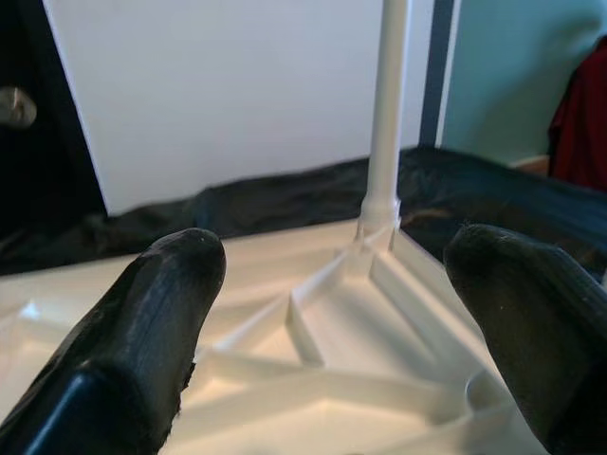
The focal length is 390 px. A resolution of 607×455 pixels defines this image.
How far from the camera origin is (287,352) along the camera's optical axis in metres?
0.320

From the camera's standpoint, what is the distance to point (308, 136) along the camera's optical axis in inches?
31.95

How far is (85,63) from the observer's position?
577 millimetres

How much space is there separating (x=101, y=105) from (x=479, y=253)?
660 mm

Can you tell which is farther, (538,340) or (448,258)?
(448,258)

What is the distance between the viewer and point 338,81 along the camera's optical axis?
0.808 meters

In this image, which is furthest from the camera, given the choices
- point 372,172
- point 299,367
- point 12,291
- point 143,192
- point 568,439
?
point 143,192

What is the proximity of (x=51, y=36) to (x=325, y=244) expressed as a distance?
0.490m

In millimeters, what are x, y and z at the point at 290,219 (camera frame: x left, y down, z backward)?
(25, -12, -562)

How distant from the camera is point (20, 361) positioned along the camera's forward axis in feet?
1.037

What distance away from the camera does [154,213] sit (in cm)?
60.7

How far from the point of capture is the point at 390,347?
0.325 m

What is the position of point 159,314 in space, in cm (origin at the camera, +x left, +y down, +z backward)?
(2.5, 1.5, -6.5)

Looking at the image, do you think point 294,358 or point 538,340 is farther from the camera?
point 294,358

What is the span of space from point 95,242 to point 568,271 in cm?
56.5

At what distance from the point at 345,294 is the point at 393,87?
9.03 inches

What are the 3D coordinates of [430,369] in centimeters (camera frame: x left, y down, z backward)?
(-9.3, 10.8, -29.3)

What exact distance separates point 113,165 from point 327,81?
0.446 meters

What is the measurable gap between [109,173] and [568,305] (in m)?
0.686

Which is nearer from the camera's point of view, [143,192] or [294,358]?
[294,358]

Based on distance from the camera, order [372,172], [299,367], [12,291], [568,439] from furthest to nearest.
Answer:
[372,172], [12,291], [299,367], [568,439]

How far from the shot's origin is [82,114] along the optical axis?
0.592 metres

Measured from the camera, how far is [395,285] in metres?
0.397
